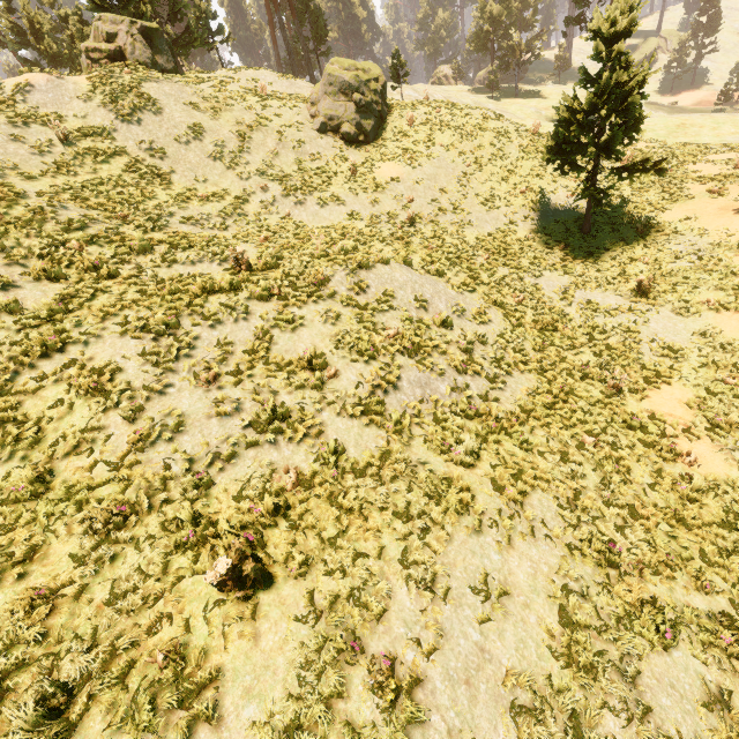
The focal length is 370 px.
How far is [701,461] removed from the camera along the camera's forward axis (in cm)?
952

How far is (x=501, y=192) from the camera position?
2059 cm

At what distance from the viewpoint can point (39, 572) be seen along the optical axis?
16.6ft

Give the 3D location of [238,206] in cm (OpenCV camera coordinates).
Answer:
(-571, -712, 1611)

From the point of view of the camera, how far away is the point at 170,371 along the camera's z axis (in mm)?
8125

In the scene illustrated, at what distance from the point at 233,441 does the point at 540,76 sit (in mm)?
94993

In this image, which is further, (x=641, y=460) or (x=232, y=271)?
(x=232, y=271)

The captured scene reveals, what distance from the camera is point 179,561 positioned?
5340 mm

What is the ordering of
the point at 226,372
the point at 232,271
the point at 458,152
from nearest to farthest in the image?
the point at 226,372
the point at 232,271
the point at 458,152

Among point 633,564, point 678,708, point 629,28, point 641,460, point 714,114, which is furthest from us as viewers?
point 714,114

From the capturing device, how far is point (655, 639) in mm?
5551

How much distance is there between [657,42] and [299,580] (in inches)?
4580

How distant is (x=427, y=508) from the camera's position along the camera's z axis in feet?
21.6

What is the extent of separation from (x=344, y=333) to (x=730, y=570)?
9.40 m

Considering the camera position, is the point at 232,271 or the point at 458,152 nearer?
the point at 232,271

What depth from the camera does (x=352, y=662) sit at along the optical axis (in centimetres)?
445

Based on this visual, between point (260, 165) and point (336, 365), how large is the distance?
13.7 meters

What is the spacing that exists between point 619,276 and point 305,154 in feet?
53.2

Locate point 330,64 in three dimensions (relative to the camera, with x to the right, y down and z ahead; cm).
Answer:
(-205, -1618, 1958)

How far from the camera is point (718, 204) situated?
17031 mm

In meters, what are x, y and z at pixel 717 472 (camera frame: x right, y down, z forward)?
(8.72, 2.59, 9.25)

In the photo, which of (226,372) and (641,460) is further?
(641,460)

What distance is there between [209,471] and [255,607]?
257 cm
